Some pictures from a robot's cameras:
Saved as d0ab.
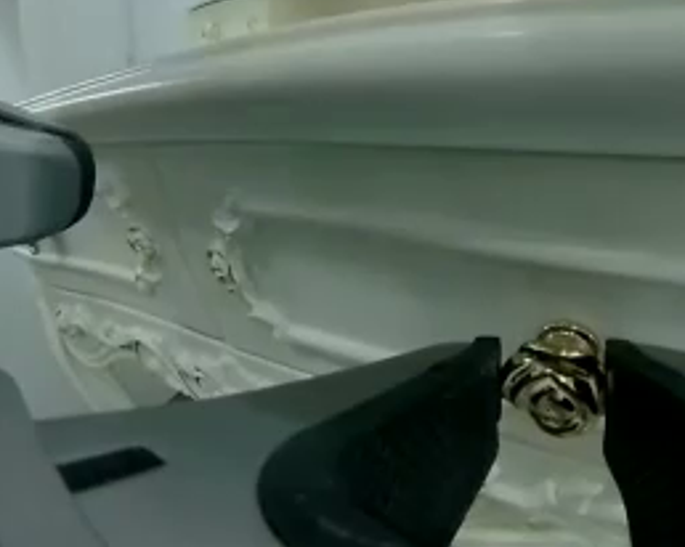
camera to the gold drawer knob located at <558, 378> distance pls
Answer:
Approximately 0.096 m.
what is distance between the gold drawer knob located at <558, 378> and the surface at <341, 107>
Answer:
Approximately 0.091 m.
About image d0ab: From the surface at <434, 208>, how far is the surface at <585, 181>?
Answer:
Approximately 0.041 m.
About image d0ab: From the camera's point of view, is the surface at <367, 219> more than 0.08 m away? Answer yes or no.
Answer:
Yes.
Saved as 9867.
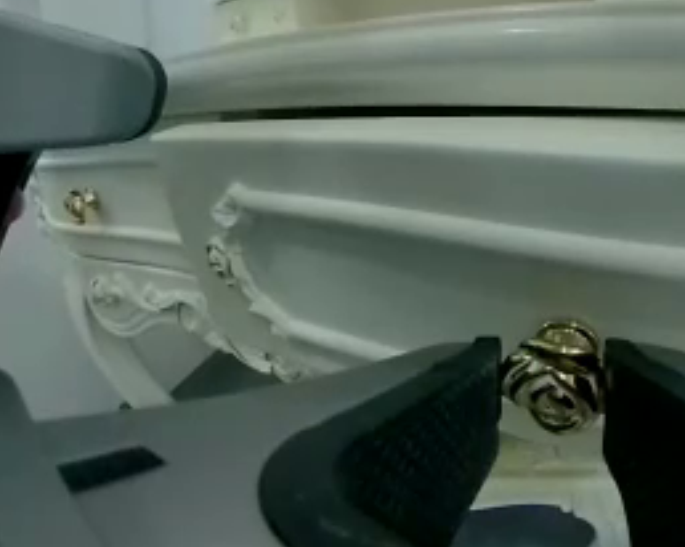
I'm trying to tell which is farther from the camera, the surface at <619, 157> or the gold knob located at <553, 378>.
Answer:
The gold knob located at <553, 378>.
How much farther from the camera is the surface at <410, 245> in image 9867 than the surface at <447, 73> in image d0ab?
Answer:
0.055 m.
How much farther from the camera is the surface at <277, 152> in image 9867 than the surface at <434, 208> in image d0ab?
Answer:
0.034 m.
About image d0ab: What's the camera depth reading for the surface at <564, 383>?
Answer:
Approximately 0.095 m.
